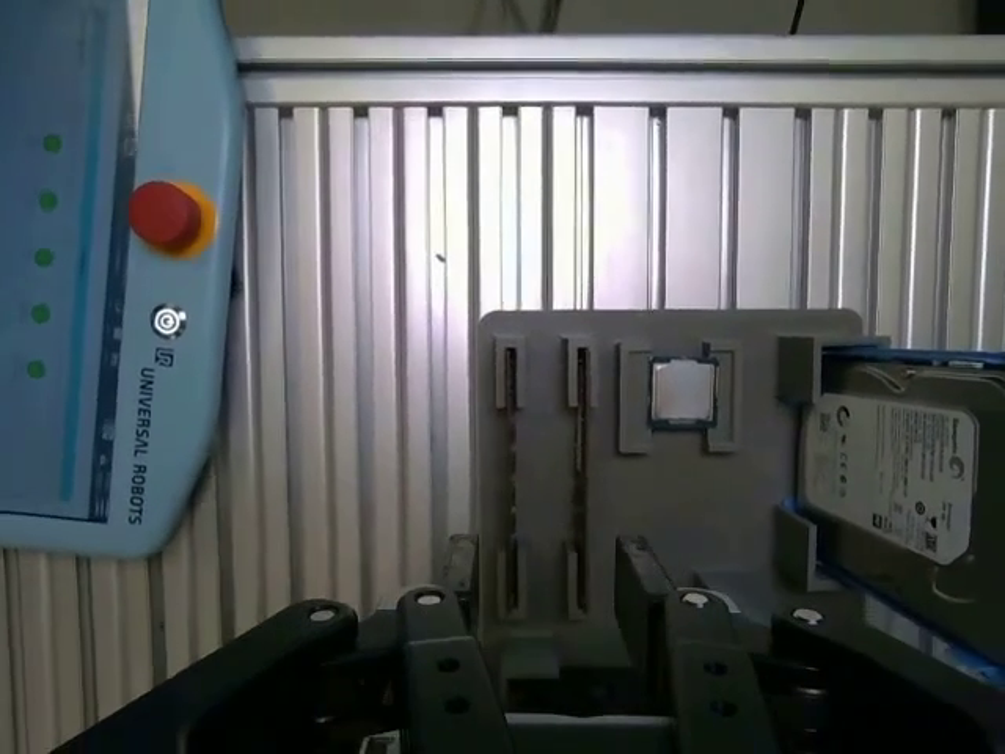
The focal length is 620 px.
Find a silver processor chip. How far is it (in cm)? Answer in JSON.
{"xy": [683, 393], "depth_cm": 32.2}
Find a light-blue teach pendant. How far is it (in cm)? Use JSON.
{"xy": [96, 281], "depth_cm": 30.3}
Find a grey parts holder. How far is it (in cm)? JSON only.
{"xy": [756, 472], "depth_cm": 33.6}
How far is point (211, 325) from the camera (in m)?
0.30
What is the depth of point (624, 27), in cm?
33.2
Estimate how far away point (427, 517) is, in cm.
34.3
